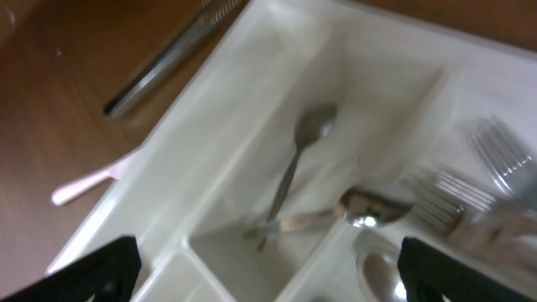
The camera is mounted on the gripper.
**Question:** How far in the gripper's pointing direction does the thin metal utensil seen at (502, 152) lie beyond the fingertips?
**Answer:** That'd be 3.5 in.

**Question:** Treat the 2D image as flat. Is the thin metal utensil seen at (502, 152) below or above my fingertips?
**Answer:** The thin metal utensil seen at (502, 152) appears above the fingertips in the 2D image.

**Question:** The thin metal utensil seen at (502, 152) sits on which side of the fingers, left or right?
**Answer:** Going by the photo, right.

